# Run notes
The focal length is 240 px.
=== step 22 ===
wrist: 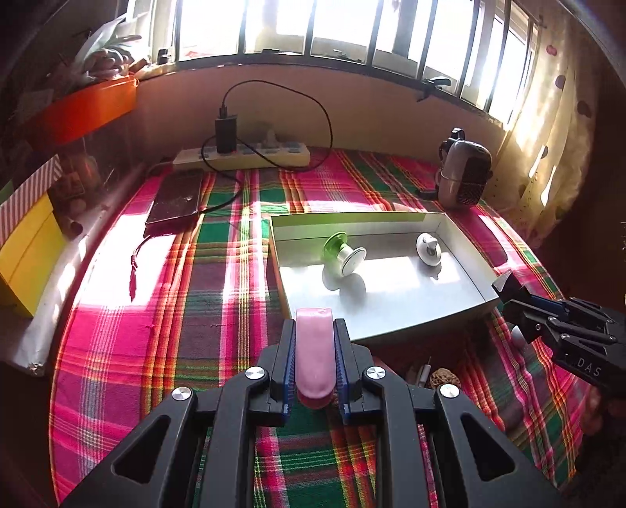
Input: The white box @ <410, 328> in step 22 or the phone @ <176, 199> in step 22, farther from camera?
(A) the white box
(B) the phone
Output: (B) the phone
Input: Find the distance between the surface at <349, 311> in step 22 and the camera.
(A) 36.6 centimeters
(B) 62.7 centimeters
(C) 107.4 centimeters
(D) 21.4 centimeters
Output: (D) 21.4 centimeters
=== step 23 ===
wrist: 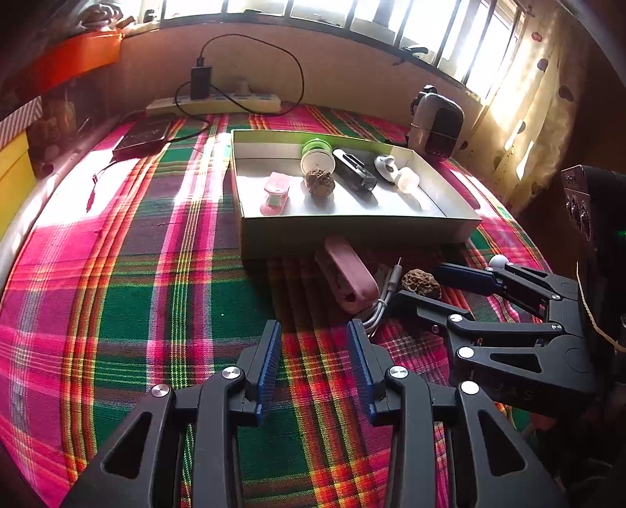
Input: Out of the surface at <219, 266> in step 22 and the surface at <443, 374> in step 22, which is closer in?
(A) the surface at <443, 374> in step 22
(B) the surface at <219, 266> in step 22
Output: (A) the surface at <443, 374> in step 22
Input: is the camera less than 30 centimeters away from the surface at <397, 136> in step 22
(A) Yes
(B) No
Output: (B) No
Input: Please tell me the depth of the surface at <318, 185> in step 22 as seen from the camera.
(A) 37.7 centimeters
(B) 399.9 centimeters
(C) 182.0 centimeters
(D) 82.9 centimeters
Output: (A) 37.7 centimeters
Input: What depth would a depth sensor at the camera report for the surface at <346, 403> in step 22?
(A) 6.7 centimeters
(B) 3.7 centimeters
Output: (A) 6.7 centimeters
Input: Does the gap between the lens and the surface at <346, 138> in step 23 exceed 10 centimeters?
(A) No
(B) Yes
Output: (B) Yes
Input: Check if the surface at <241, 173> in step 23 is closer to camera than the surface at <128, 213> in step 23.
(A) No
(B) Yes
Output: (A) No
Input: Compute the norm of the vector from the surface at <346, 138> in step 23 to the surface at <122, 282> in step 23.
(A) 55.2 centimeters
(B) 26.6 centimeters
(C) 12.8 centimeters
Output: (B) 26.6 centimeters
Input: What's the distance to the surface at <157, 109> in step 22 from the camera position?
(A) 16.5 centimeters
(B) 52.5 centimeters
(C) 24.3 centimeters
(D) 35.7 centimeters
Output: (D) 35.7 centimeters
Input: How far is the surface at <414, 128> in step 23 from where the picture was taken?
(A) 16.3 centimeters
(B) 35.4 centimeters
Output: (B) 35.4 centimeters
